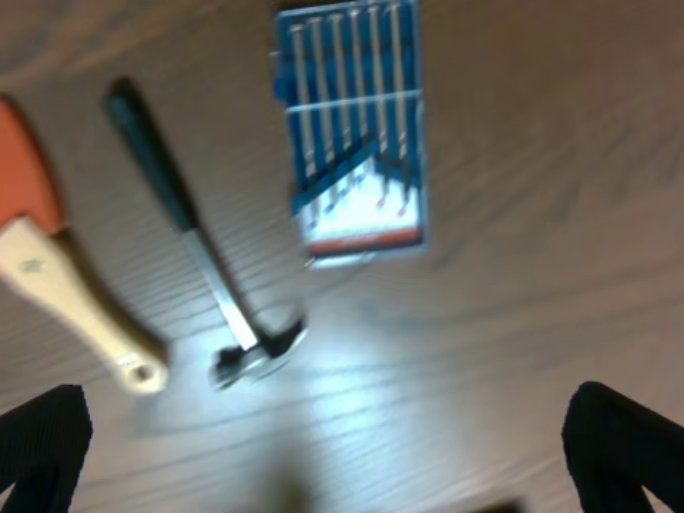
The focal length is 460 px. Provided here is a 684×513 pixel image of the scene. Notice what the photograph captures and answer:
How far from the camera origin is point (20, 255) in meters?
0.24

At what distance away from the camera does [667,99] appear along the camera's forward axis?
265 millimetres

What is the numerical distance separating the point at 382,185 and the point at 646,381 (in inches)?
9.06

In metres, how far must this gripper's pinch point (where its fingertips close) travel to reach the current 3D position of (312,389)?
0.22

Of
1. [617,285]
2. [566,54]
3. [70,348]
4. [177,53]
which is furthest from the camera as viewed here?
[617,285]

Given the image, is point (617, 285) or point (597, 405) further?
point (617, 285)

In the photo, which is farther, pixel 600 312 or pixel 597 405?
pixel 600 312

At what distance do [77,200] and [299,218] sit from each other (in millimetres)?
127

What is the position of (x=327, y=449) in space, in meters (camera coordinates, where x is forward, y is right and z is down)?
(0.324, -0.011, 0.135)

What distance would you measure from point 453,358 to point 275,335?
117mm

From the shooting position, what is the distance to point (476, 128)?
0.26 metres

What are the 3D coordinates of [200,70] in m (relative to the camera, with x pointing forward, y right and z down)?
(0.235, -0.074, -0.097)

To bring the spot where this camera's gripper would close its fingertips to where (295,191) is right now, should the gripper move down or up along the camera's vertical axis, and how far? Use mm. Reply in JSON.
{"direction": "up", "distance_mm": 71}

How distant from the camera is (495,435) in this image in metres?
0.33

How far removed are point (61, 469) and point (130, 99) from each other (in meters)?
0.20

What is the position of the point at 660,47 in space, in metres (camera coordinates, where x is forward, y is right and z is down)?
(0.256, 0.167, -0.110)

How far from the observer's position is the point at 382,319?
0.29 m

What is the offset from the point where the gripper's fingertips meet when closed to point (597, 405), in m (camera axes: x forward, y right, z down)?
(-0.005, 0.055, -0.007)

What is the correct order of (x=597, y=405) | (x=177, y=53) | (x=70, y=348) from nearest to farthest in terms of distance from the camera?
(x=597, y=405) → (x=177, y=53) → (x=70, y=348)

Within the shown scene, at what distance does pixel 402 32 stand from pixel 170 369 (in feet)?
0.79

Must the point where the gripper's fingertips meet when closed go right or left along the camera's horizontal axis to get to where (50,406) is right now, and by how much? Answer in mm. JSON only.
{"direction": "left", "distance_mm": 43}

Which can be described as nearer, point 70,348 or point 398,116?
point 398,116

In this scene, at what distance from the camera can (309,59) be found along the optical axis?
23.8cm

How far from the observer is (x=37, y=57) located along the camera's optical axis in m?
0.22

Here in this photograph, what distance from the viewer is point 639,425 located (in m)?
0.08

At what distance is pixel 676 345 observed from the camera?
32.1 centimetres

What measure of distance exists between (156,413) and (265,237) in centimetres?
14.5
